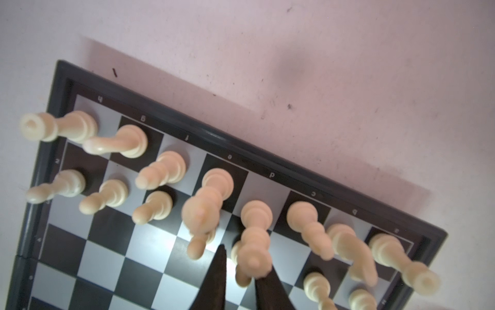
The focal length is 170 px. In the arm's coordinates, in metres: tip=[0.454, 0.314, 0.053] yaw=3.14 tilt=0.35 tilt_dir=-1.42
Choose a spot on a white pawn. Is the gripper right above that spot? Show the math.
White pawn: at (112, 194)
Going straight down, the gripper lands at: (238, 236)
Offset right in the picture ≈ -0.073 m
Offset up in the picture ≈ 0.028 m
Picture right, in the arm's axes = (cos(yaw), sin(yaw)) = (cos(3.14), sin(3.14)) = (-1.000, 0.002)
Picture up, in the arm's axes = (-sin(yaw), cos(yaw)) = (-0.002, -1.000)
Move = offset right × picture right + offset up × picture up = -0.073 × (-1.000, 0.002) + 0.028 × (-0.002, -1.000) = (0.073, -0.028) m
New position = tip + move = (0.454, 0.314) + (0.073, -0.028) = (0.527, 0.286) m
Distance to move = √(0.073² + (-0.028)²) = 0.078 m
Lined up (within 0.02 m)? 0.078 ≥ 0.02, so no
